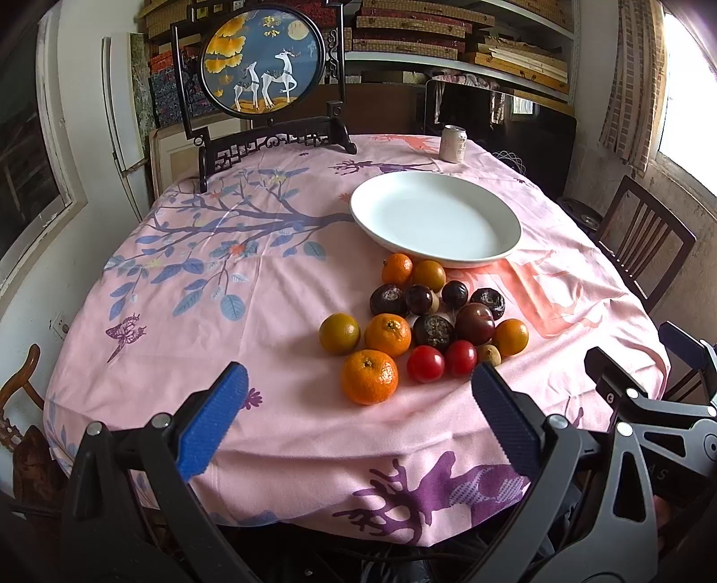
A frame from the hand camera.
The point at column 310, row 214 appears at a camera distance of 41.5 centimeters.
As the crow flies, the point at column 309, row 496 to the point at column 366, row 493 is 4.0 centimeters.
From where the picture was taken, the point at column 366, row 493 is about 14.8 centimeters away.
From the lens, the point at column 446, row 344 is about 23.5 centimeters away.
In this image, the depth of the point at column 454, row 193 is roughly 45.3 centimeters.
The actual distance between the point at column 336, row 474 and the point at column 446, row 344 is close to 14.4 centimeters.
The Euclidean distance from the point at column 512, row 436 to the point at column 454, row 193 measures 45.5 centimeters.
